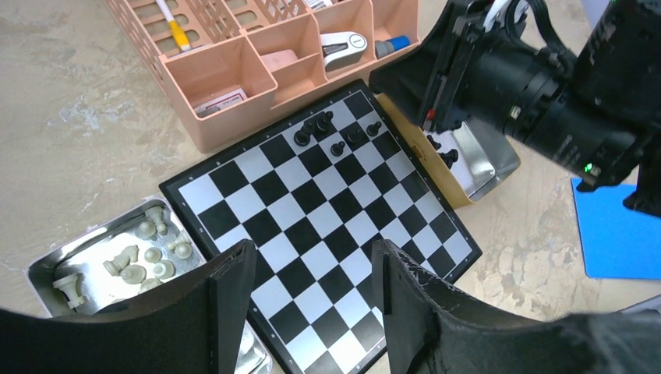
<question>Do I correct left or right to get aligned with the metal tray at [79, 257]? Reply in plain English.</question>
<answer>Left, I think.</answer>
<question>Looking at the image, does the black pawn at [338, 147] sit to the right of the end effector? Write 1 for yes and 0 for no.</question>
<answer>1</answer>
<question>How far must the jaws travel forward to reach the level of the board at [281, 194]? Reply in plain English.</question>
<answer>It's 16.5 cm.</answer>
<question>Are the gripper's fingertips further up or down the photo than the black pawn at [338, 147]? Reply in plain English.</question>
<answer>The gripper's fingertips are further down in the photo.</answer>
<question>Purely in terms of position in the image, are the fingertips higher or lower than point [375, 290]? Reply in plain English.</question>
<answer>In the image, the fingertips appear higher than point [375, 290].</answer>
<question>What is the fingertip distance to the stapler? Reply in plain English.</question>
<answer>Around 32.9 cm, I'd say.</answer>
